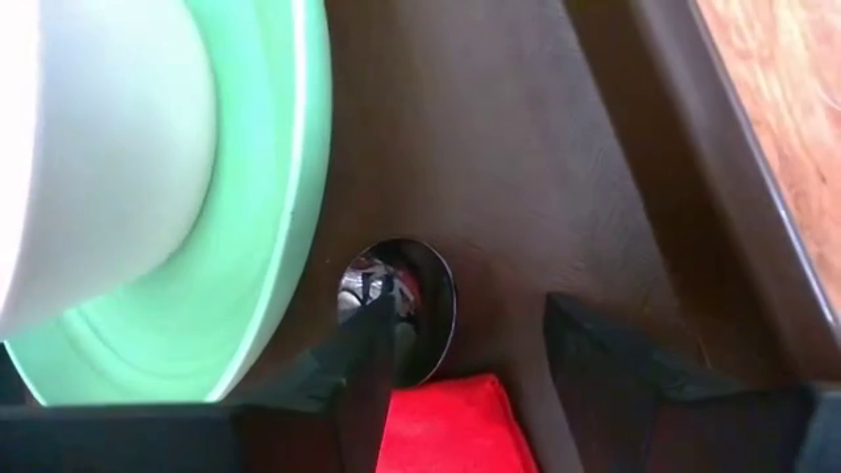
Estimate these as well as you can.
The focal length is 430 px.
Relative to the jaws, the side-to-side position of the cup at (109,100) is 10.0 cm to the left.
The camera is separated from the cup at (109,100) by 11.9 cm.
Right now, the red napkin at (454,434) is 3.9 cm from the gripper tips.
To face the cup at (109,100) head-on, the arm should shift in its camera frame up.
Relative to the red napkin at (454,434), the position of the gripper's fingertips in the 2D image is higher.
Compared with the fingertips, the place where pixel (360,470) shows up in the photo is lower.
